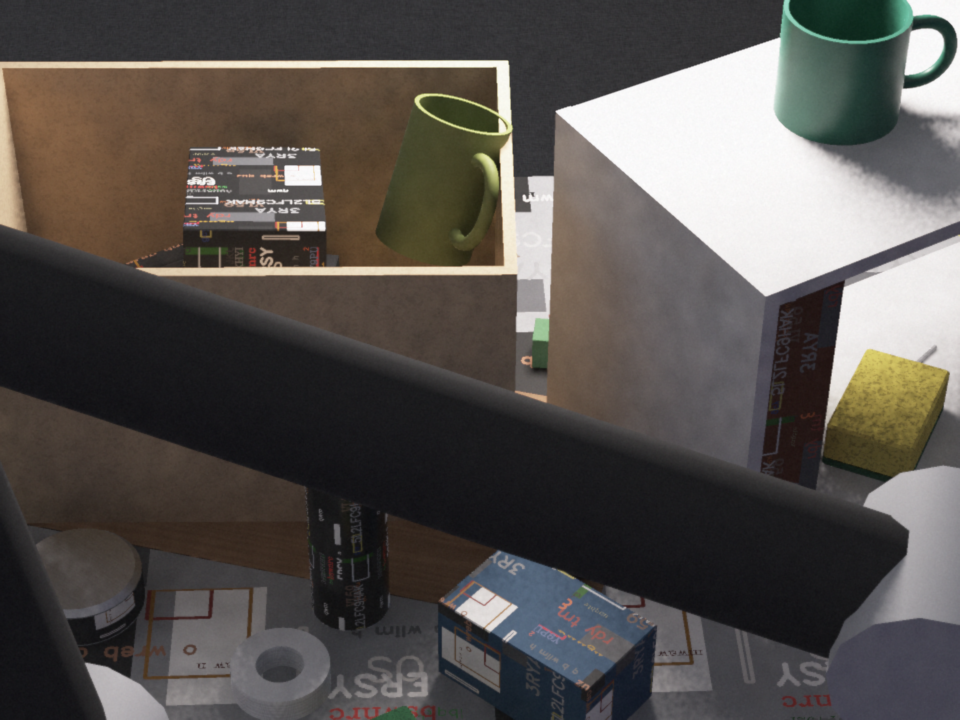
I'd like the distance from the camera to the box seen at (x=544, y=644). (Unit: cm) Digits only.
139
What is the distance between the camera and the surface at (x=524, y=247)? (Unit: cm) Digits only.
182
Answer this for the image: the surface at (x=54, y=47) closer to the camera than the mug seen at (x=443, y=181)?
No
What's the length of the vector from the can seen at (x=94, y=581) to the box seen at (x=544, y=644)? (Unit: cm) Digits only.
31
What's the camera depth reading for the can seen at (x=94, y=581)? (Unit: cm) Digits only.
148
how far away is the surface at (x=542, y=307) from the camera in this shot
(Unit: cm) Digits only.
176
